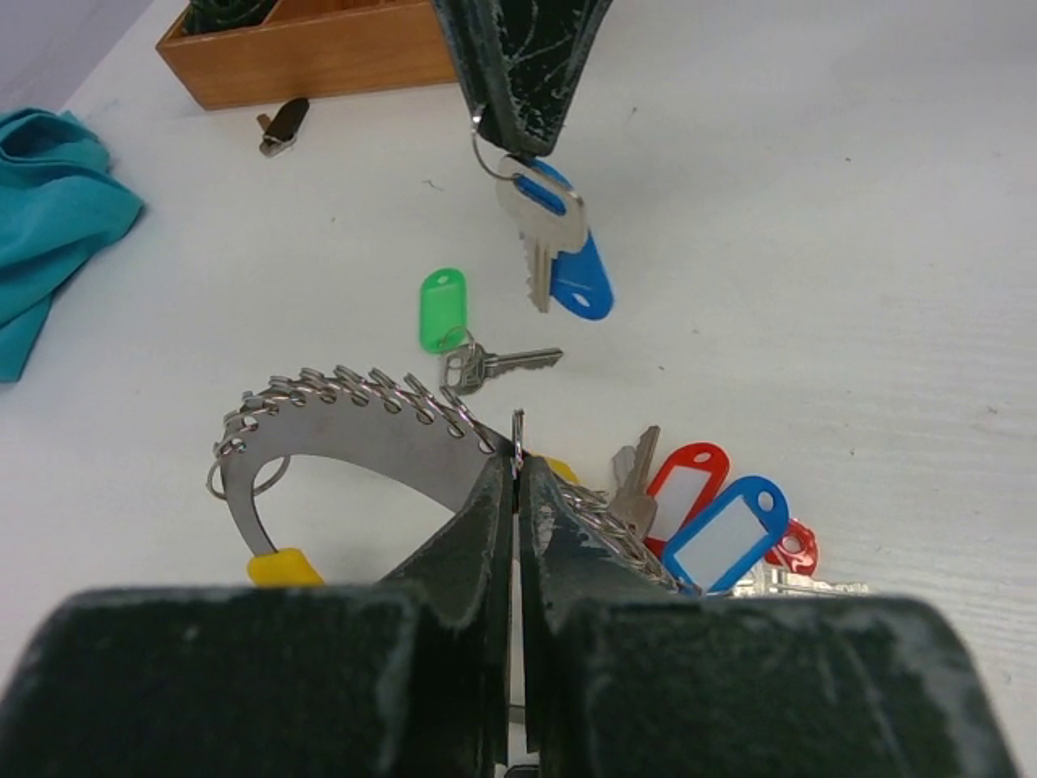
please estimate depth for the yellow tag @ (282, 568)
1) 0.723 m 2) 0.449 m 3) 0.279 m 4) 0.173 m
4
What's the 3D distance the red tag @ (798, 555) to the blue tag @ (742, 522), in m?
0.020 m
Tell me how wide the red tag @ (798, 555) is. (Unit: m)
0.012 m
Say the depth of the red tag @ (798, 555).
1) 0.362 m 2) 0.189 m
2
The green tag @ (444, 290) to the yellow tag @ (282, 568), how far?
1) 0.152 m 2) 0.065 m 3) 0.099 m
1
